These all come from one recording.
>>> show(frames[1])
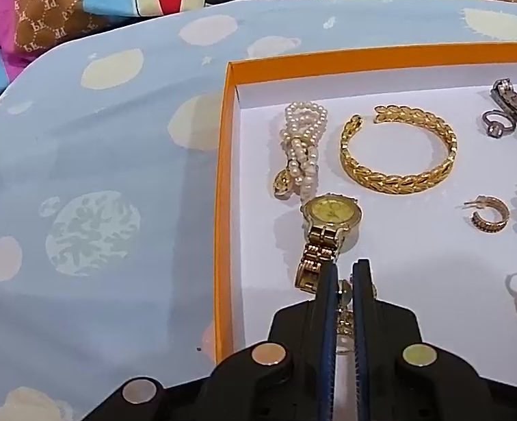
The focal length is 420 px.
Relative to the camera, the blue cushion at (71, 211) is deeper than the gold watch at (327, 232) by four centimetres.
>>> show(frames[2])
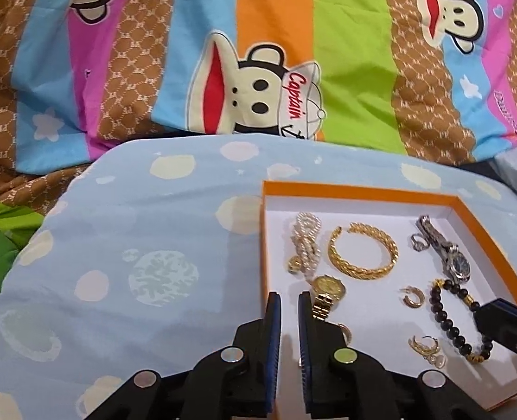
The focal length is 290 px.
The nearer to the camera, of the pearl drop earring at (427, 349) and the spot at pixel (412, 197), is the pearl drop earring at (427, 349).
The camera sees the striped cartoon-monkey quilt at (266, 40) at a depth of thirty-nine centimetres.
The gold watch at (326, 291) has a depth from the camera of seventeen centimetres.
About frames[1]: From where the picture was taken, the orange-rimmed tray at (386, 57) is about twenty-one centimetres away.
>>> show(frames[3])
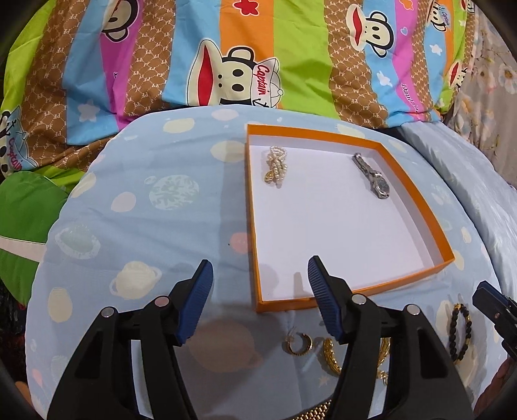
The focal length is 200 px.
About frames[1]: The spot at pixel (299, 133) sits twenty-one centimetres from the camera.
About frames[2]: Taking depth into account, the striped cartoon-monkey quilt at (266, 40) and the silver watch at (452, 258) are thirty-nine centimetres apart.
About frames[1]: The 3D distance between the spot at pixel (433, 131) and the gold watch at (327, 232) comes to nine centimetres.
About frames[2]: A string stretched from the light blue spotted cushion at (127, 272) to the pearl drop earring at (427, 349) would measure twenty-two centimetres.
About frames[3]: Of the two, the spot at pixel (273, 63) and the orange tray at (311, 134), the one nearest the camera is the orange tray at (311, 134).
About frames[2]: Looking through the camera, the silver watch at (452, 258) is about twenty centimetres away.
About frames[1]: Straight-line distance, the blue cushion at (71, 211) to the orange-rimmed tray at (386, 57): nineteen centimetres.
